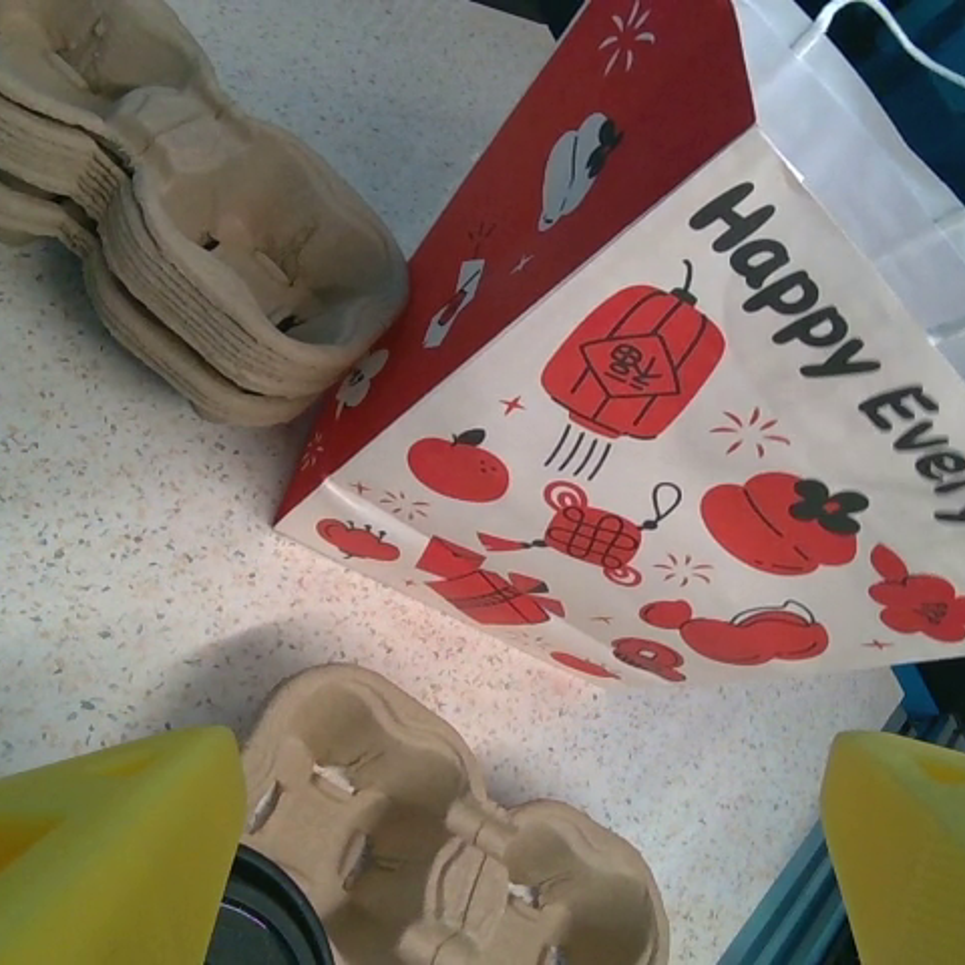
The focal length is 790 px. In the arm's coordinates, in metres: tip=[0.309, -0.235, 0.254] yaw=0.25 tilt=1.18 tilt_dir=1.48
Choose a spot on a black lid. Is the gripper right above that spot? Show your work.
Black lid: pixel (268, 923)
Where the gripper would land: (56, 900)
Error right in the image ≈ 0.021 m
Error up in the image ≈ -0.010 m
Image right, in the arm's axes = (cos(yaw), sin(yaw)) = (cos(0.25), sin(0.25)) = (0.969, 0.247)
Image up, in the arm's axes = (-sin(yaw), cos(yaw)) = (-0.247, 0.969)
Move = error right * image right + error up * image up = 0.021 * (0.969, 0.247) + (-0.010) * (-0.247, 0.969) = (0.023, -0.005) m
Target = tip + move = (0.309, -0.235) + (0.023, -0.005) = (0.332, -0.240) m
Distance to move = sqrt(0.023^2 + (-0.005)^2) = 0.024 m
Lined up (within 0.02 m)? 0.024 >= 0.02, so no
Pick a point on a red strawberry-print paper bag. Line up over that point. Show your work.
Red strawberry-print paper bag: pixel (662, 437)
Where the gripper would land: (56, 900)
Error right in the image ≈ 0.096 m
Error up in the image ≈ 0.126 m
Image right, in the arm's axes = (cos(yaw), sin(yaw)) = (cos(0.25), sin(0.25)) = (0.969, 0.247)
Image up, in the arm's axes = (-sin(yaw), cos(yaw)) = (-0.247, 0.969)
Move = error right * image right + error up * image up = 0.096 * (0.969, 0.247) + 0.126 * (-0.247, 0.969) = (0.062, 0.146) m
Target = tip + move = (0.309, -0.235) + (0.062, 0.146) = (0.371, -0.089) m
Distance to move = sqrt(0.062^2 + 0.146^2) = 0.159 m
Lined up before moving (within 0.02 m)? 0.159 >= 0.02, so no
